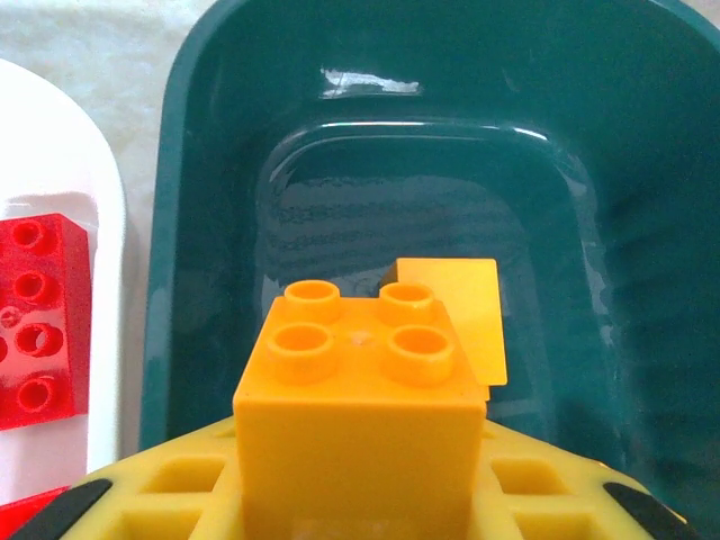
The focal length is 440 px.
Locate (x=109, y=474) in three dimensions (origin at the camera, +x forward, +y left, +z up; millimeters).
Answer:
(64, 36, -30)

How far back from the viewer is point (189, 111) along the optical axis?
10.6cm

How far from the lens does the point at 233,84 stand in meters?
0.124

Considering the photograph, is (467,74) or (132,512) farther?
(467,74)

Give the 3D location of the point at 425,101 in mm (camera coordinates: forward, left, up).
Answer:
(166, -28, 65)

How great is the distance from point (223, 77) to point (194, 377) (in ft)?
0.260

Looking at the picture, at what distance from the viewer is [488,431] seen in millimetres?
80

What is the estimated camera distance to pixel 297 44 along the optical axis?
131mm

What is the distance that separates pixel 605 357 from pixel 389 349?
142 mm

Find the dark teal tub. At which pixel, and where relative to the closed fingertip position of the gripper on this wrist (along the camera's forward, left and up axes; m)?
(630,225), offset (0.066, -0.100, 0.052)

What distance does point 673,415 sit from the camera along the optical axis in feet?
0.470

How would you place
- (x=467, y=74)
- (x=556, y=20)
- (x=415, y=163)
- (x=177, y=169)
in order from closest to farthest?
(x=177, y=169) → (x=556, y=20) → (x=467, y=74) → (x=415, y=163)

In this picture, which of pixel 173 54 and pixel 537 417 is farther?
pixel 173 54

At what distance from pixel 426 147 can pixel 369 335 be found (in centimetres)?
12.7

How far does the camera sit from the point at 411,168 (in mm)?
176

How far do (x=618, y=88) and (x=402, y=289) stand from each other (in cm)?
12.4

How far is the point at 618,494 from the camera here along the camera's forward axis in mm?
60

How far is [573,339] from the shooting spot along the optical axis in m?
0.167
